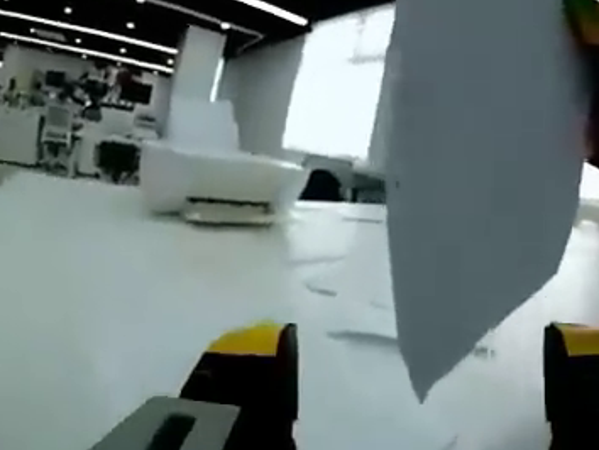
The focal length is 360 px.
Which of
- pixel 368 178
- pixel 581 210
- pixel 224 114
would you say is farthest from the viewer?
pixel 368 178

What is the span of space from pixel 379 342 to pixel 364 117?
3.526 m

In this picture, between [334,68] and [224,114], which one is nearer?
[224,114]

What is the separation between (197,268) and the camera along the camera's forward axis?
1.773 ft

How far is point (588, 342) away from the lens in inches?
2.92

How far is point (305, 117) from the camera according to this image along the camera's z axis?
454.4 cm

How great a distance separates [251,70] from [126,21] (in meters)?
2.773

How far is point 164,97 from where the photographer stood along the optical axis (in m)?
5.959

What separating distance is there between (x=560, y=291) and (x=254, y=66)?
6206 mm

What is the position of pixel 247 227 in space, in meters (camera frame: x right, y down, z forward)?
(-0.122, 0.008, 0.838)

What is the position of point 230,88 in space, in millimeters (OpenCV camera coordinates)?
(-1477, -2573, 6669)

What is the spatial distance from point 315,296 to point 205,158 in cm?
45.5

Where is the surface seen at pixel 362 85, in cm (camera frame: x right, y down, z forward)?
(66.0, -153.1, 367.8)

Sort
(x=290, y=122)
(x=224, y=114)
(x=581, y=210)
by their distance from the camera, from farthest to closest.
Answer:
(x=290, y=122), (x=581, y=210), (x=224, y=114)

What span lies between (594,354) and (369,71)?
397.7 centimetres

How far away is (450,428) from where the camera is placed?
0.796 feet

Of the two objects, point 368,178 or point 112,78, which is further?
point 112,78

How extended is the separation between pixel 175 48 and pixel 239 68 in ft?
4.521

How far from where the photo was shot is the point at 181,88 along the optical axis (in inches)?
213.44

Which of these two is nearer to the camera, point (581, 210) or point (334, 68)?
point (581, 210)

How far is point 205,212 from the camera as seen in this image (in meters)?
0.834

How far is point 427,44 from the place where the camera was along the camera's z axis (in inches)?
4.68

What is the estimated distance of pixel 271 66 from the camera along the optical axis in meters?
5.415
